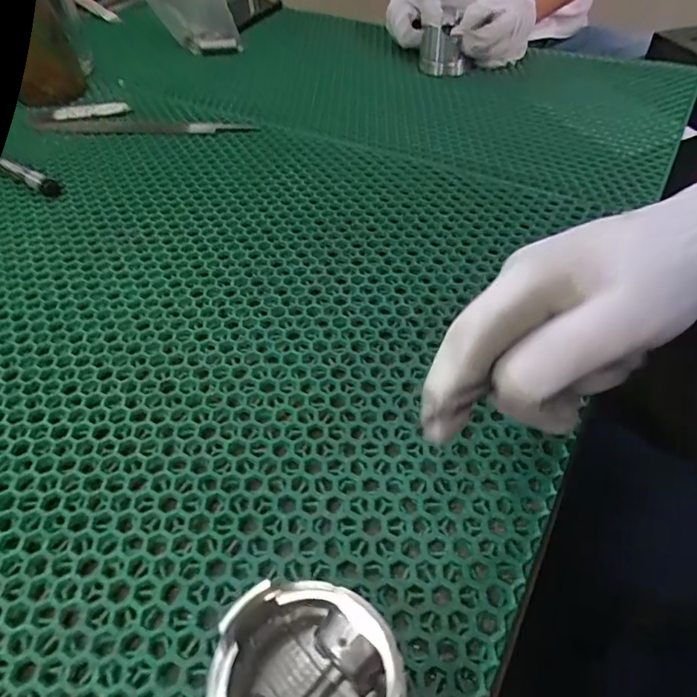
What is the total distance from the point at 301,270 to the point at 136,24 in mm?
596

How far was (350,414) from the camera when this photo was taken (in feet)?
0.924

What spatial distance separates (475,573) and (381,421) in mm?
90

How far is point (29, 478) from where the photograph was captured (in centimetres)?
25.9

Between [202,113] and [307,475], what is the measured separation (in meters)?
0.438

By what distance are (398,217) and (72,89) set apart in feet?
1.387

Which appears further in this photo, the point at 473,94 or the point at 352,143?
the point at 473,94

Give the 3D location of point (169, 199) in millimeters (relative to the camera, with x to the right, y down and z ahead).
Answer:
(-153, -127, 423)

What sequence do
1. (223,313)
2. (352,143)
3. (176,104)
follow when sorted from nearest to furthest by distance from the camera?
(223,313) → (352,143) → (176,104)

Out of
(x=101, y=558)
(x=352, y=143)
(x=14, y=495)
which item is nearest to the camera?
(x=101, y=558)

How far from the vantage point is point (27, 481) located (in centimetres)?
25.8

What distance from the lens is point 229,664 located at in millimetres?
169

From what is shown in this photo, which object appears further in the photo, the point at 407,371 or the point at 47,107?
the point at 47,107

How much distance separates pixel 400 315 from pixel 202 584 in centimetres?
19.3

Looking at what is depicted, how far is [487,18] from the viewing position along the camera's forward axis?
549 mm

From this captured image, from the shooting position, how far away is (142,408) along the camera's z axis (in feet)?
0.938

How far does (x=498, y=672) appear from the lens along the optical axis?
19.8 centimetres

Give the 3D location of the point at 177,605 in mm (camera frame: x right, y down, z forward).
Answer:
(-76, 114, 218)

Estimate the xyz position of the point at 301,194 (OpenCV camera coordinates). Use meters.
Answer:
(-0.040, -0.132, 0.424)

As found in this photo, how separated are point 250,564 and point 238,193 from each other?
12.18 inches

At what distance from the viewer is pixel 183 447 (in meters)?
0.269

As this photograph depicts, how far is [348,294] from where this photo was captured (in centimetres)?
34.1

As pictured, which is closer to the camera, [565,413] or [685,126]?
[565,413]
